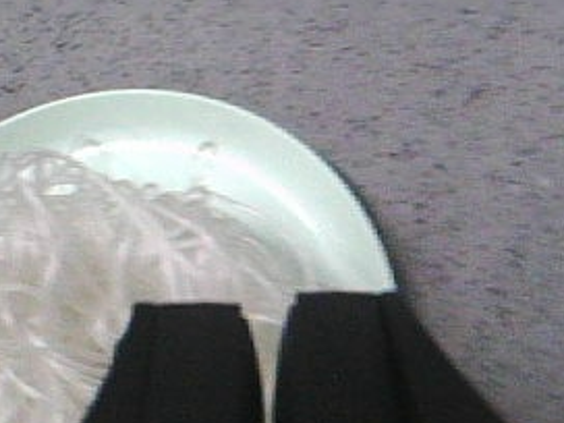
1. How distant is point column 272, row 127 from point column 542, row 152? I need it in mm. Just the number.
94
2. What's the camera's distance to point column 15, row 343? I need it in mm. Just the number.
250
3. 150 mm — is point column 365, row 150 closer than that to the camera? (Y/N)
N
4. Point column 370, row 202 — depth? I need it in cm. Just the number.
35.2
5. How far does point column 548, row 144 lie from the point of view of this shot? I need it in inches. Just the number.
14.1
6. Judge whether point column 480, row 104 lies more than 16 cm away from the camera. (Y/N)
Y
